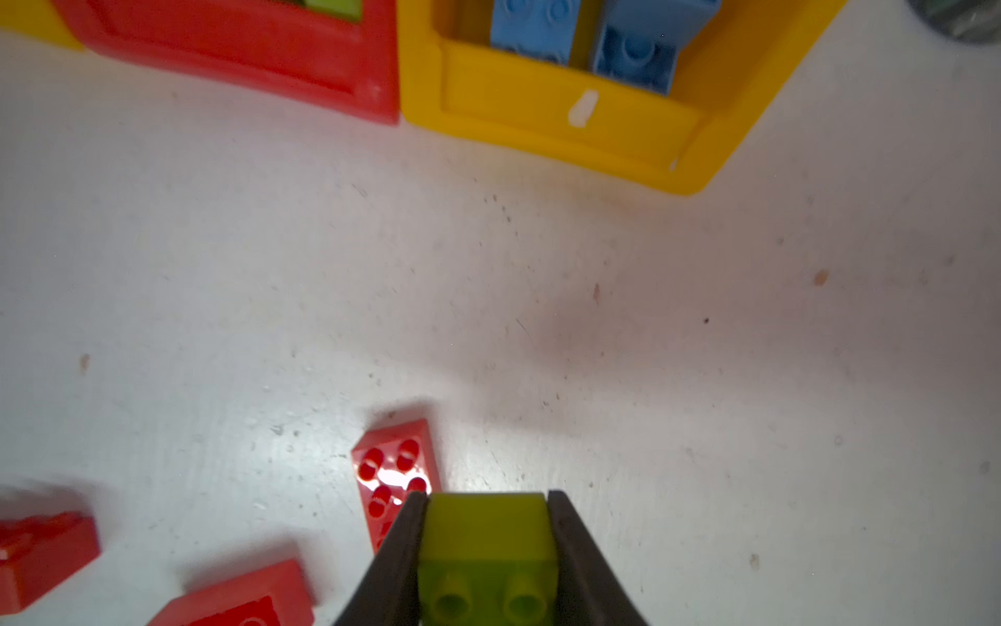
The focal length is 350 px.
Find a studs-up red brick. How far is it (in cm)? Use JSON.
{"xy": [394, 453], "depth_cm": 15.2}
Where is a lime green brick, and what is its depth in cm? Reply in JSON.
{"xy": [488, 568], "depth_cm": 7.0}
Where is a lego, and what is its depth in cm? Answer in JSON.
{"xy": [68, 549], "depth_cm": 15.9}
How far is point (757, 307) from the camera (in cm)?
17.1
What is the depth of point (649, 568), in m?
0.18
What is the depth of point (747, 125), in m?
0.12
